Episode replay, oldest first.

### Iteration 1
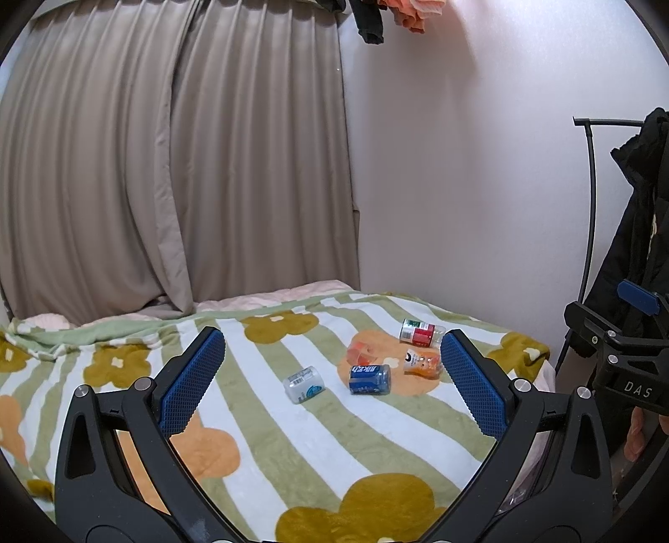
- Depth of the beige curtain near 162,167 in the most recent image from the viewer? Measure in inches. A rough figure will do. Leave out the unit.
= 30
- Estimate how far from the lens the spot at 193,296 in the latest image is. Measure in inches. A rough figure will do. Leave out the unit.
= 40

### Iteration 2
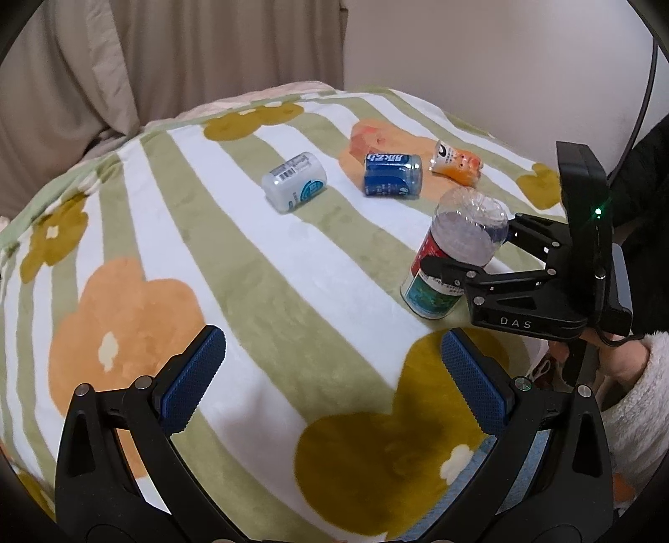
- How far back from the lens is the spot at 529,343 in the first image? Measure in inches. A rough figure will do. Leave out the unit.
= 18
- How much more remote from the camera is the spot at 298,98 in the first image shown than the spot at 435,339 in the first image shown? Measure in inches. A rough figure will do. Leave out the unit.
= 20
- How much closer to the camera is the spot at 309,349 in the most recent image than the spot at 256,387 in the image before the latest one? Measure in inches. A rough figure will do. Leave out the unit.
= 11
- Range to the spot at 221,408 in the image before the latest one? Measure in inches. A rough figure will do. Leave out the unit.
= 17
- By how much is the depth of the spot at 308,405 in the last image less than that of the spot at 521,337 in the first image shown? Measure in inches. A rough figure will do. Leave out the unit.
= 13
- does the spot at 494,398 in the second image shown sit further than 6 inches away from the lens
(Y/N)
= N
